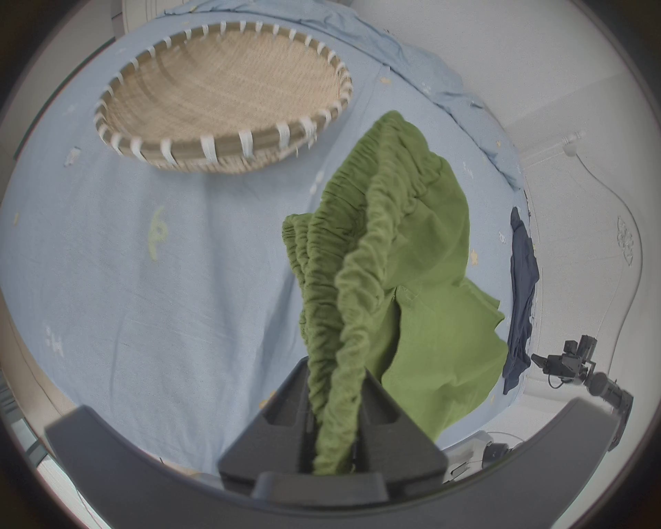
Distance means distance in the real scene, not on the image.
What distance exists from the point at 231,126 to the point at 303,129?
0.12 m

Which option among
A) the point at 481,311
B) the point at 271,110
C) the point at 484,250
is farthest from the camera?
the point at 484,250

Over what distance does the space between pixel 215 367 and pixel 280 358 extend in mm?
65

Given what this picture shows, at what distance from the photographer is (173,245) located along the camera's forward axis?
135mm

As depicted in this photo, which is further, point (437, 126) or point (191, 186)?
point (437, 126)

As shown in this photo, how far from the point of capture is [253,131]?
99 millimetres

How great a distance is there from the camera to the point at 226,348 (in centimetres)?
14.4

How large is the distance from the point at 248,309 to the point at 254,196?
0.11 metres

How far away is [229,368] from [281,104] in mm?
318

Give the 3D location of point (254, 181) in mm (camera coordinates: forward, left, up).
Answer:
(168, 79, 87)

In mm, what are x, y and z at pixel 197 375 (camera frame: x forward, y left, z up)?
(130, 127, -107)

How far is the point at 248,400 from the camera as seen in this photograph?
144 mm

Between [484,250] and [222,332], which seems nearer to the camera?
[222,332]

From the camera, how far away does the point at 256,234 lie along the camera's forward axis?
165 millimetres

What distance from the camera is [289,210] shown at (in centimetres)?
17.8

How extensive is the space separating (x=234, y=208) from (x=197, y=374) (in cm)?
16.8

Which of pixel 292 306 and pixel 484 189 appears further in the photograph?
pixel 484 189

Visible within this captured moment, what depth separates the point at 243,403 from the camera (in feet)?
0.46

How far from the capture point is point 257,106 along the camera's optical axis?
0.572ft

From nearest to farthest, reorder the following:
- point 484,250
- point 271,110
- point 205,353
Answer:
point 205,353
point 271,110
point 484,250

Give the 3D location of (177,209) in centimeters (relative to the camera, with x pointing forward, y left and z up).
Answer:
(13.8, 15.0, 5.5)

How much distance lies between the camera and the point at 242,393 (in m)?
0.14

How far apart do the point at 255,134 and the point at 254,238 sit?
93mm
